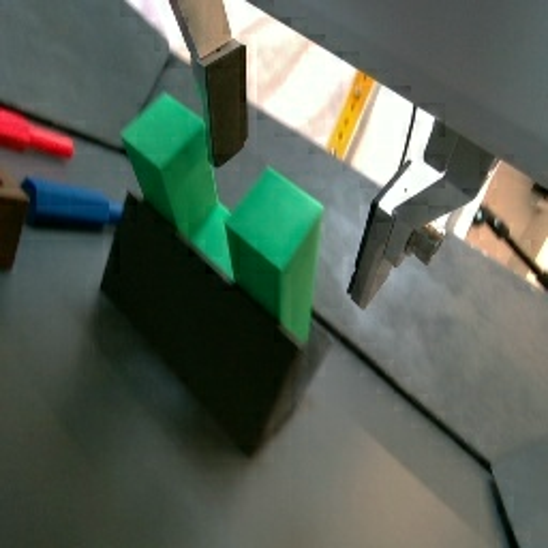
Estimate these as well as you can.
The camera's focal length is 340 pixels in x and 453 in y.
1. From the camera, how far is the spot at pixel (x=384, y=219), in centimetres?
The depth is 10.3 centimetres.
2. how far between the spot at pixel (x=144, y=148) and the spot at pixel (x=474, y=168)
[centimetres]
Close to 13.6 centimetres.
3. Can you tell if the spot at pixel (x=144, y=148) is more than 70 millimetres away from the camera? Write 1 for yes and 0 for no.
1
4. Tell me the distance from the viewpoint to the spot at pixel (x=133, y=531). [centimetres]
Its depth is about 10.5 centimetres.
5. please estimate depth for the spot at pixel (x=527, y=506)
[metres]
Roughly 0.245 metres.
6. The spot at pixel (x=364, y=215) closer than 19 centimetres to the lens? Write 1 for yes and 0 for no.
0
